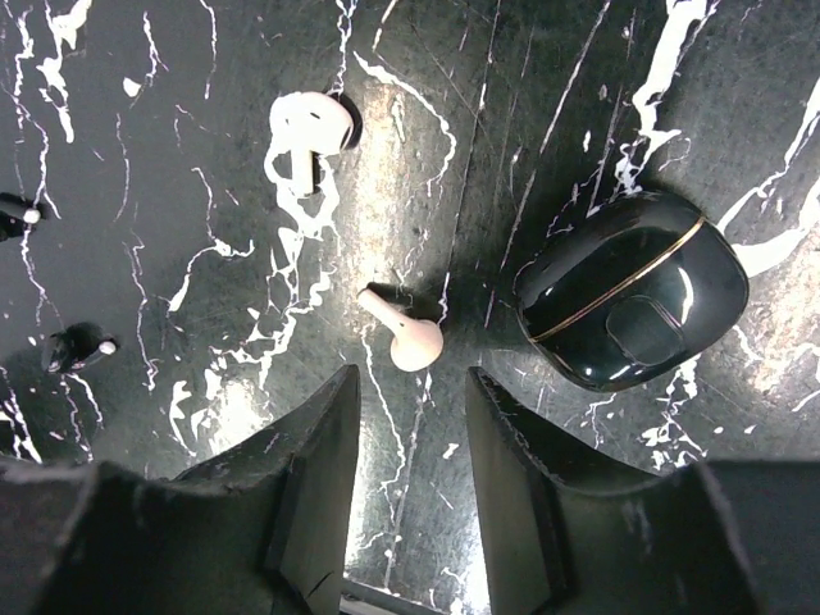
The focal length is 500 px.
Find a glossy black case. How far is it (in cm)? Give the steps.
Position in the image: (631, 290)
Endpoints: (534, 345), (724, 238)
Span in the image = √((724 - 534)² + (345 - 238)²) = 218 px
True span ≈ 5.2 cm
Distance = focal length · true span / span in the image = 500 · 5.2 / 218 = 11.9 cm
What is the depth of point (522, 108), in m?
0.133
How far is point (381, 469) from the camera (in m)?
0.198
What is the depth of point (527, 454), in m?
0.082
